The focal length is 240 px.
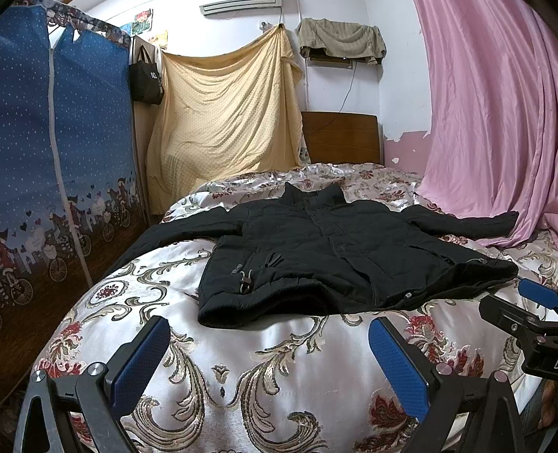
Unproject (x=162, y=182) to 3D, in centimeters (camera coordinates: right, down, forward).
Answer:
(-80.6, -32.1, 151.2)

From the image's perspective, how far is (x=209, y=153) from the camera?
59.60 inches

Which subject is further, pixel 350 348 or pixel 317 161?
pixel 317 161

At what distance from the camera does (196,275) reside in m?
0.374

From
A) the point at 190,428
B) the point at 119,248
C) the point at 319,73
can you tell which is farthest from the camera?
the point at 319,73

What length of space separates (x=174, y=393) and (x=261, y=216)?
1.823 ft

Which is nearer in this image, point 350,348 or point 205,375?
point 205,375

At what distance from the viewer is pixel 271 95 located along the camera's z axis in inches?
66.66

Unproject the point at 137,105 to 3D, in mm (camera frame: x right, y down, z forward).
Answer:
(-964, -873, 1296)

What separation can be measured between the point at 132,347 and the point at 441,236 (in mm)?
706

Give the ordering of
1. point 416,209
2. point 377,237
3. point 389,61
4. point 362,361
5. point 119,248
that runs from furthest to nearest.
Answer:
point 389,61
point 119,248
point 416,209
point 377,237
point 362,361

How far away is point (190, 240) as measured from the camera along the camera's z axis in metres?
0.505

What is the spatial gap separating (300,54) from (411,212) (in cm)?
185.9

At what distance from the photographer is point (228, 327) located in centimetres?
20.9

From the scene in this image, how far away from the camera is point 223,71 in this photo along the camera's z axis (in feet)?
5.514

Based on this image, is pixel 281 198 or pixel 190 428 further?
pixel 281 198

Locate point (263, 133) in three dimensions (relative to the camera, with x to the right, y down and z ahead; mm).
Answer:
(-107, -684, 1652)

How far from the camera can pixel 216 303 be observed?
0.220m

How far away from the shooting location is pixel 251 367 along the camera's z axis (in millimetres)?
163

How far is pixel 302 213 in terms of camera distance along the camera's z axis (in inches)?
28.14

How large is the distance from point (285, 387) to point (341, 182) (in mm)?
1209

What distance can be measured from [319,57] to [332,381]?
2348 millimetres

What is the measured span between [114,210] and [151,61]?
1248 mm
